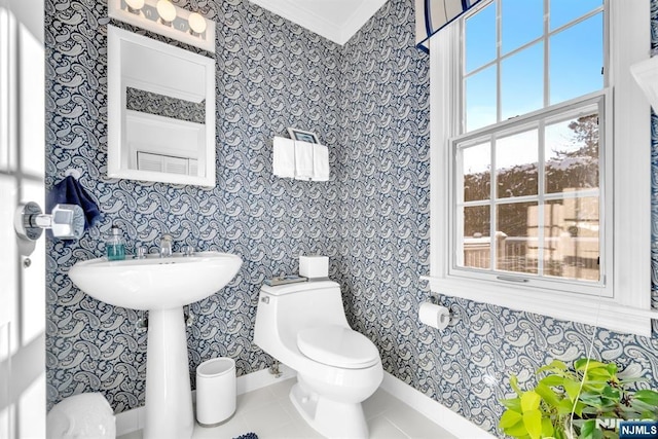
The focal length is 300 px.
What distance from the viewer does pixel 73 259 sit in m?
1.37

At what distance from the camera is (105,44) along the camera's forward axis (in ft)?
4.80

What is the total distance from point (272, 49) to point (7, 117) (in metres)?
1.75

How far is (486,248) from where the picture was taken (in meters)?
1.42

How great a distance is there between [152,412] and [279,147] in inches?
59.2

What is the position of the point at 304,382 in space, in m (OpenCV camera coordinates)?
(-0.13, 0.86, 1.57)

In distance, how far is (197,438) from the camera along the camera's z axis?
1415mm

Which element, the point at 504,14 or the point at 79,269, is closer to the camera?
the point at 79,269

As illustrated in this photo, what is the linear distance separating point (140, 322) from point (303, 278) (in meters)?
0.89

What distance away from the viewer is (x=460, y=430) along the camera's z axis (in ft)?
4.71

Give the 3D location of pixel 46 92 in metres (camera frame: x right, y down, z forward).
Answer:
(-1.26, -0.57, 1.32)

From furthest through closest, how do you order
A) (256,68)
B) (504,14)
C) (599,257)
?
1. (256,68)
2. (504,14)
3. (599,257)

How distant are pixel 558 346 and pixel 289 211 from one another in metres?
1.53

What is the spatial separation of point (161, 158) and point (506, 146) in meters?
1.69

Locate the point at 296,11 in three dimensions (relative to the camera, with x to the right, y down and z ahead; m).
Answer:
(-0.22, -1.40, 2.01)

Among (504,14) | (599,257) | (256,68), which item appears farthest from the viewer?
(256,68)

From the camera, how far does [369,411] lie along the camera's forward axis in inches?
64.4

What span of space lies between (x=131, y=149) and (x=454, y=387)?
1.98 m

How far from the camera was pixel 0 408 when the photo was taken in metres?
0.43

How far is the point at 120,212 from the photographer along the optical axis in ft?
4.84

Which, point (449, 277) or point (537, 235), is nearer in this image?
point (537, 235)

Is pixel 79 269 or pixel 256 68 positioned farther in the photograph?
pixel 256 68

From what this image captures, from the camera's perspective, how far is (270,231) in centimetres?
192
